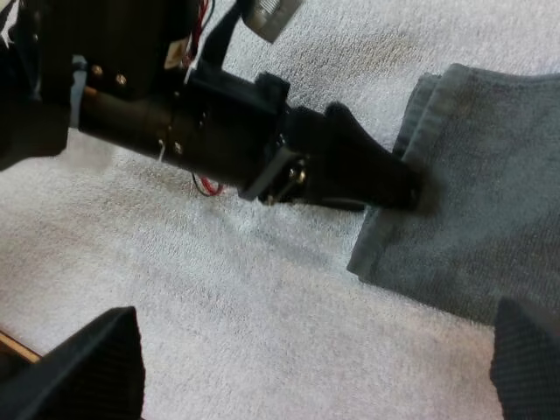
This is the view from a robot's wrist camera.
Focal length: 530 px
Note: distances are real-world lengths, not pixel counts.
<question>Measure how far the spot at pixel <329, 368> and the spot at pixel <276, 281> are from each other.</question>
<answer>7.3cm</answer>
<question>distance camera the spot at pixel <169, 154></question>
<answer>26.6cm</answer>
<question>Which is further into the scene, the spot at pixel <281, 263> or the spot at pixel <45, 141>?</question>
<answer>the spot at pixel <281, 263></answer>
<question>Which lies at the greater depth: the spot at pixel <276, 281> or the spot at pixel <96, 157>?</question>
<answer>the spot at pixel <96, 157></answer>
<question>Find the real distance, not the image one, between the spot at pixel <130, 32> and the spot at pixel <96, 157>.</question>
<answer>32.2cm</answer>
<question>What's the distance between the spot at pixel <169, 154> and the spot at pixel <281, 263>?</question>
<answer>15.0cm</answer>
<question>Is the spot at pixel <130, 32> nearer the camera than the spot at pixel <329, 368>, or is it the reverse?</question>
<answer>the spot at pixel <130, 32></answer>
